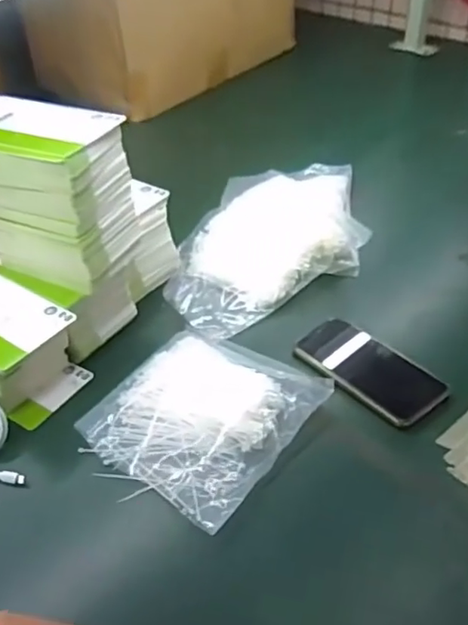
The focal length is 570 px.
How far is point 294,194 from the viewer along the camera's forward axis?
0.855 m

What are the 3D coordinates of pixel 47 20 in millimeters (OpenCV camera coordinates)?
(-326, -482, 1082)

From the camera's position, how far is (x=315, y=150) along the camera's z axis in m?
1.258

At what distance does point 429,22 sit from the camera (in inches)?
54.45

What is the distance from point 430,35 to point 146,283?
983 mm

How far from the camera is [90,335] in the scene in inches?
26.27

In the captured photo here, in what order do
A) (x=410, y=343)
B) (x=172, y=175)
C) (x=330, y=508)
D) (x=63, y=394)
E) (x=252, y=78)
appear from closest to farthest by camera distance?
(x=330, y=508) < (x=63, y=394) < (x=410, y=343) < (x=172, y=175) < (x=252, y=78)

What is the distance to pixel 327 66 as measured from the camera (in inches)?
54.95

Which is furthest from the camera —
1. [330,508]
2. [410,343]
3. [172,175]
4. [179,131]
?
[179,131]

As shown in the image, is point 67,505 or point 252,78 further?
point 252,78

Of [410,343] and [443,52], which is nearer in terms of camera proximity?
[410,343]

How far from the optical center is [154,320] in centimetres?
73.5

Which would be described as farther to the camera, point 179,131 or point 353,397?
point 179,131

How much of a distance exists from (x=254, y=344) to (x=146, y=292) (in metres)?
0.163

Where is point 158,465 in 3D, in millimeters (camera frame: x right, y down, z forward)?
(-75, 152, 529)

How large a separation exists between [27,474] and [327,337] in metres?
0.369

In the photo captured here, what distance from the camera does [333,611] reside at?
53.1 centimetres

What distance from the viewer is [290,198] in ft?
2.792

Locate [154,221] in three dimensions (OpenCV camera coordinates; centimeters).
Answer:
(-10.1, -10.3, 73.4)

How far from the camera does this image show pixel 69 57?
1138 mm

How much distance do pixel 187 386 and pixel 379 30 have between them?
45.94 inches

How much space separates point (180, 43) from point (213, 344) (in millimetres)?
746

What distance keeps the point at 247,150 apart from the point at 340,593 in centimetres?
84.4
